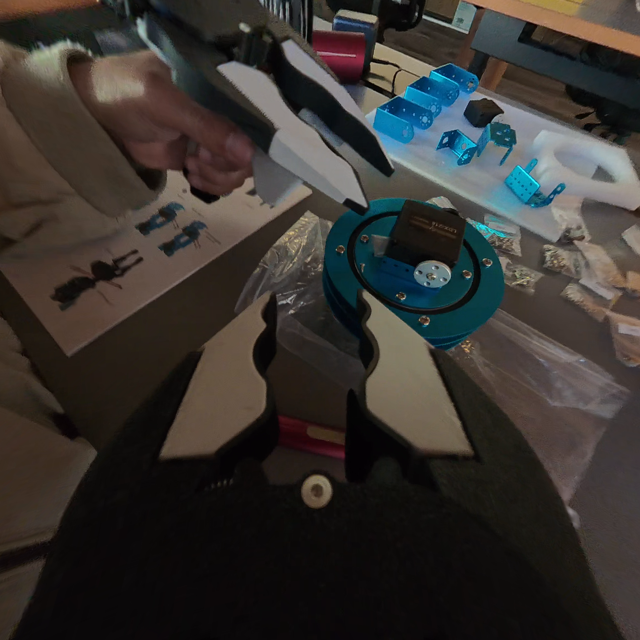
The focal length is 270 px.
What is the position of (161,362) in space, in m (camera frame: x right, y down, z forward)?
(-0.125, 0.034, 0.212)

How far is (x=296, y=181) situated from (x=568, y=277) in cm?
30.2

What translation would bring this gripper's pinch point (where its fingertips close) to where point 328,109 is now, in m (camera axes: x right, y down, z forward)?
(0.006, -0.121, 0.022)

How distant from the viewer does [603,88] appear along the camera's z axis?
804 millimetres

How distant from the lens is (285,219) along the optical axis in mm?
298

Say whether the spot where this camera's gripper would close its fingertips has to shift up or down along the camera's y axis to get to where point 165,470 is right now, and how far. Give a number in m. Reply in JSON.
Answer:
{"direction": "down", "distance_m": 0.048}

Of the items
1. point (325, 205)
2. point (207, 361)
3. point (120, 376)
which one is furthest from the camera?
point (325, 205)

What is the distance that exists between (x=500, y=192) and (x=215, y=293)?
1.195 ft

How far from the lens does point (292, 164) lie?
15.0 cm

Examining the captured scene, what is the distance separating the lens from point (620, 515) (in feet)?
0.589

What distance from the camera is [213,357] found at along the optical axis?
0.295 feet

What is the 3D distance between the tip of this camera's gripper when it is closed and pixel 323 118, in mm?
122

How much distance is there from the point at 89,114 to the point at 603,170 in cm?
60.1

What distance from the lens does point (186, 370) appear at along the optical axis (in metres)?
0.085

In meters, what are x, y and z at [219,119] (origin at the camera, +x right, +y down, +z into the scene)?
(-0.059, -0.118, 0.158)

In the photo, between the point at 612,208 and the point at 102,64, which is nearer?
the point at 102,64

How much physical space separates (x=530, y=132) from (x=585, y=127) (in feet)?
5.204

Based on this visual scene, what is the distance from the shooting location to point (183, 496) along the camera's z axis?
5.4cm

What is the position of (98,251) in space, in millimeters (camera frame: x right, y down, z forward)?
(-215, -67, 260)

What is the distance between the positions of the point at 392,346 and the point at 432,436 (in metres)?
0.035

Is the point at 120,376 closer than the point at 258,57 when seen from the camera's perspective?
No

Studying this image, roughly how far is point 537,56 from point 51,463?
1.432m

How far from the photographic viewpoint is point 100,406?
0.637ft

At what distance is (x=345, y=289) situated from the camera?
0.548 feet

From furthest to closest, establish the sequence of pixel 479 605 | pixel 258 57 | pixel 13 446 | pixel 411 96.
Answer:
1. pixel 411 96
2. pixel 258 57
3. pixel 13 446
4. pixel 479 605

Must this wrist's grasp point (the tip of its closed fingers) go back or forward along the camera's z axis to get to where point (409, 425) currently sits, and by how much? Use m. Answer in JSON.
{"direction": "back", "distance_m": 0.084}

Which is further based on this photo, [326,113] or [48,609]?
[326,113]
